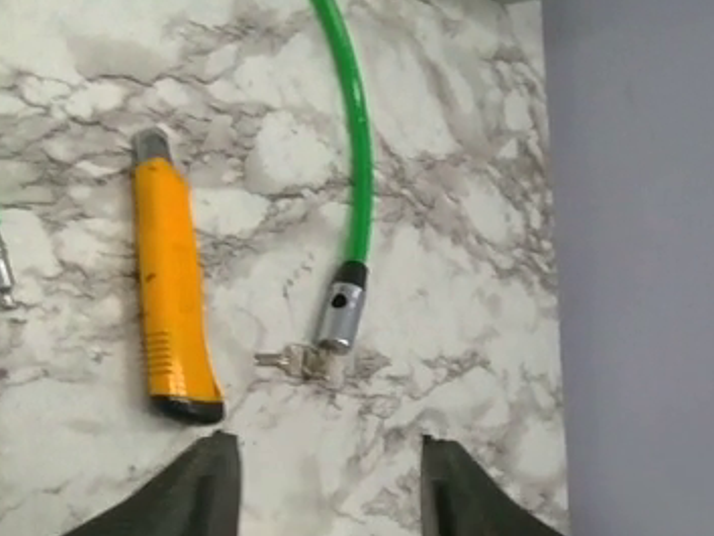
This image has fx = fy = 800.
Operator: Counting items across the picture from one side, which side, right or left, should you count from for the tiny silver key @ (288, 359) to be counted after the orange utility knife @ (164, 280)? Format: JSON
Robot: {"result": "left"}
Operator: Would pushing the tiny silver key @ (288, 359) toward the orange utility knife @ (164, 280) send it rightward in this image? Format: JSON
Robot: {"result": "no"}
